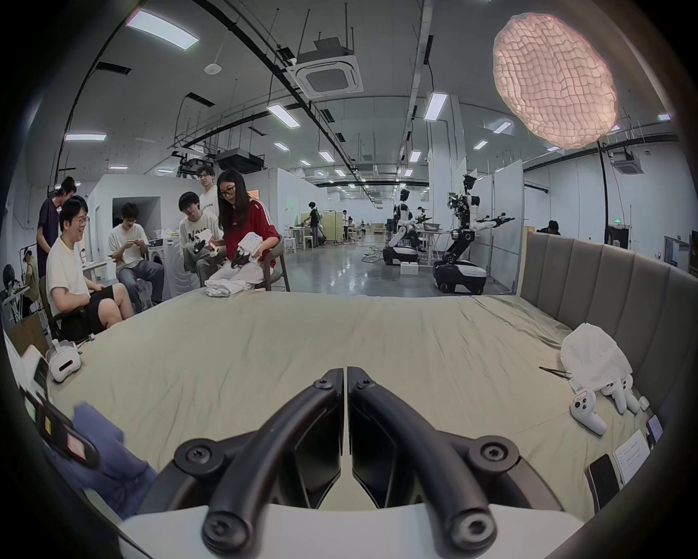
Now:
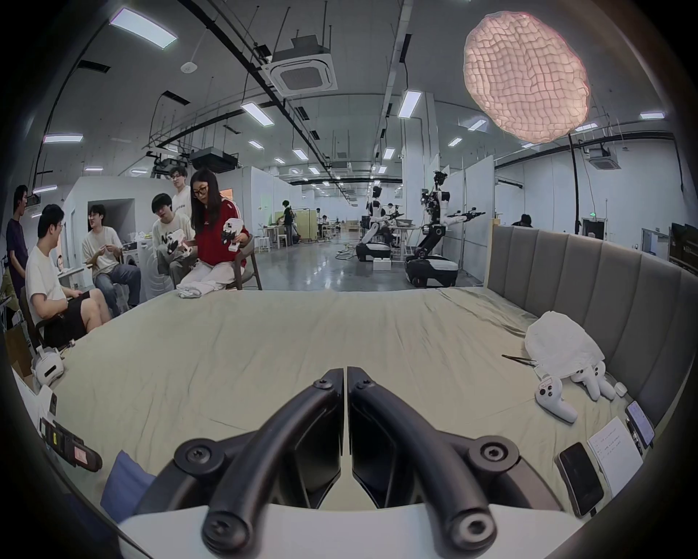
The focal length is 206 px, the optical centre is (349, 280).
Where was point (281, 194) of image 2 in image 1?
[307, 196]
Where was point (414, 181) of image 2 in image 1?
[441, 184]
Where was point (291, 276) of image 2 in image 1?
[316, 277]
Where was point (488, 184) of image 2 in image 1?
[518, 189]
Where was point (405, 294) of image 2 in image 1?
[440, 302]
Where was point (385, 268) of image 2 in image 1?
[412, 272]
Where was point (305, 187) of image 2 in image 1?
[331, 189]
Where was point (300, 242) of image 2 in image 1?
[326, 243]
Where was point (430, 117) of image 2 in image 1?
[456, 119]
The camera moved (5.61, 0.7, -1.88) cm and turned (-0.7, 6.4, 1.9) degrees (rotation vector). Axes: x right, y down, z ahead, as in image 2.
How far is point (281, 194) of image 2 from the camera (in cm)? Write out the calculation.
In image 1: (307, 196)
Lens distortion: too large to triangulate
Depth ≈ 701.6 cm
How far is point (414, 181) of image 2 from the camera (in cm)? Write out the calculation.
In image 1: (441, 184)
Lens distortion: too large to triangulate
Depth ≈ 539.1 cm
